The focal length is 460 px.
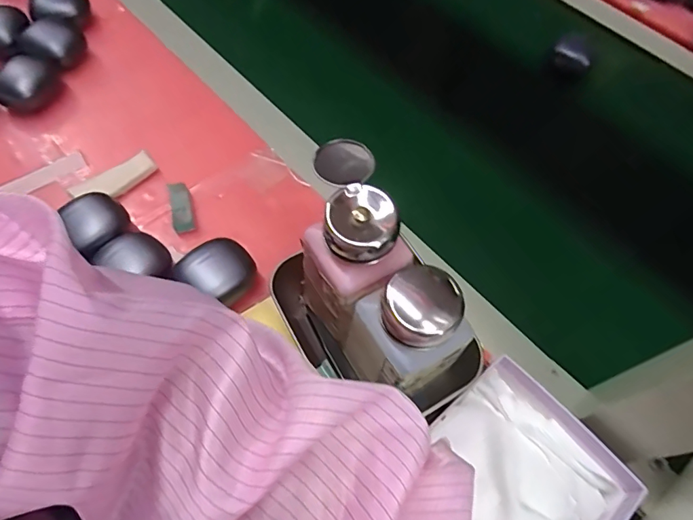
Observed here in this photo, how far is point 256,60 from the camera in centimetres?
147.3

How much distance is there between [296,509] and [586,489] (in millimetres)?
217

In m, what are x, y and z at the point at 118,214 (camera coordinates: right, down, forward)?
(-0.182, -0.036, 0.366)

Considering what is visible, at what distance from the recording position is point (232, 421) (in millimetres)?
173

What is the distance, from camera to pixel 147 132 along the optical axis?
41.7 cm

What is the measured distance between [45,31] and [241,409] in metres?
0.476

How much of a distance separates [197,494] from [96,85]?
16.93 inches

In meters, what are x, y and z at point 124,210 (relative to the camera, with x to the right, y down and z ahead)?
(-0.180, -0.040, 0.372)

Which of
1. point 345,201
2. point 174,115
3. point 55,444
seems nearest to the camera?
point 55,444

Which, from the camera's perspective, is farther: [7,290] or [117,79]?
[117,79]

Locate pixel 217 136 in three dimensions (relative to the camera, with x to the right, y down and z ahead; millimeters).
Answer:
(-118, -113, 419)

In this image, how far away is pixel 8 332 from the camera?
0.144m

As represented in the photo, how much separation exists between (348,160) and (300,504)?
0.550ft

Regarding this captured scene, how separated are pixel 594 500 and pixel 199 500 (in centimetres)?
25.7

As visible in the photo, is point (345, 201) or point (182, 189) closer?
point (345, 201)

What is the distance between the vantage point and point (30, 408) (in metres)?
0.135

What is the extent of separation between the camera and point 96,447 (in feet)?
0.478

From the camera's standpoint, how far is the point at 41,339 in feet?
0.458

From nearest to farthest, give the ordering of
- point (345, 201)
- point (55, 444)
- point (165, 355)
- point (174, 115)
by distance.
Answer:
1. point (55, 444)
2. point (165, 355)
3. point (345, 201)
4. point (174, 115)

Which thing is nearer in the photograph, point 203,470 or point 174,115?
point 203,470

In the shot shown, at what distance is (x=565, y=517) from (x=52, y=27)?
1.982 feet

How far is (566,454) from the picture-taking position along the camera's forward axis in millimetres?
297

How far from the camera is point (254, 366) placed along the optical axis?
18.5cm
